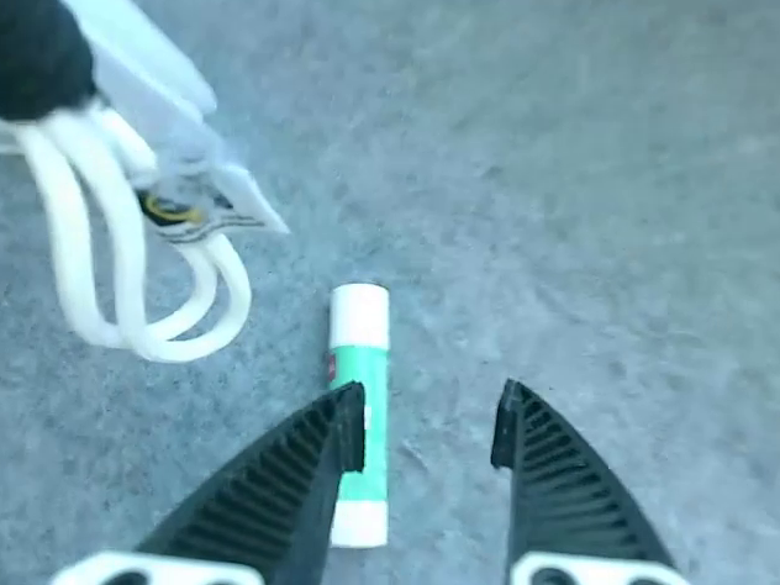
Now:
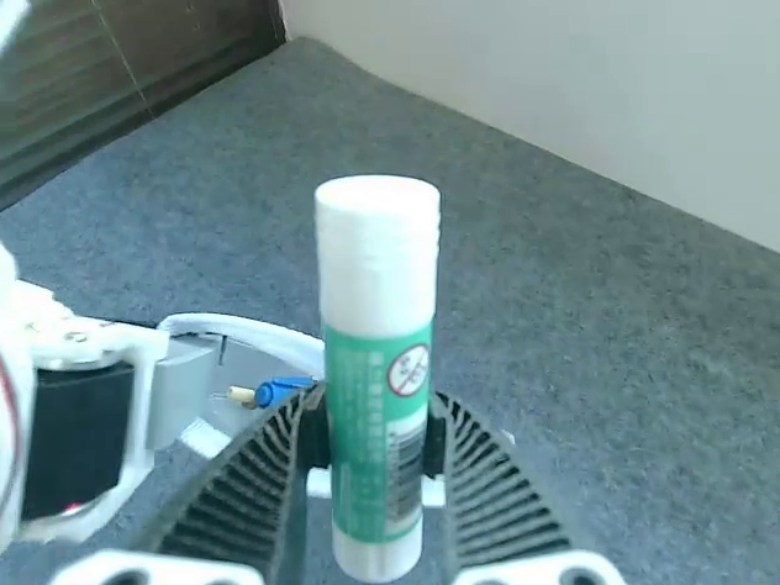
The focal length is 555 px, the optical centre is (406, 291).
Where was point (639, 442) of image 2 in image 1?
[688, 322]
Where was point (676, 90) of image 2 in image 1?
out of view
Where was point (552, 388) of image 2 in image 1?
[558, 217]
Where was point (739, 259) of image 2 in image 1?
out of view
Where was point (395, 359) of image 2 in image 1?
moved
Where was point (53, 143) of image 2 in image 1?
out of view
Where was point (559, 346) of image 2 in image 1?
[579, 149]
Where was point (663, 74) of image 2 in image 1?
out of view
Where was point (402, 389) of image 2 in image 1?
moved
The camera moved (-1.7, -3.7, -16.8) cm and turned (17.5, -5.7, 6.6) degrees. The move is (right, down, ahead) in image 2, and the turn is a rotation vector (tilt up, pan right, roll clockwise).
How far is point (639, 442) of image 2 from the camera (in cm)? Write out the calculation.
In image 1: (688, 322)
Lens distortion: small
With the camera's turn undone = (688, 322) rotated by (-17.5, 5.7, -6.6) degrees = (794, 466)
Disparity in x = 794 - 639 = 155 px
Pixels from centre = 794 - 406 = 388 px
Depth = (focal length * move right - pixels from centre * move ahead) / disparity = (555 * (-1.7) - 388 * (-16.8)) / 155 = (-943.5 - (-6518.4)) / 155 = 5574.9 / 155 = 36.0 cm
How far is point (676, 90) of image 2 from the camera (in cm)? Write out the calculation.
In image 1: out of view, so can't triangulate
Estimated depth ≈ 40.8 cm
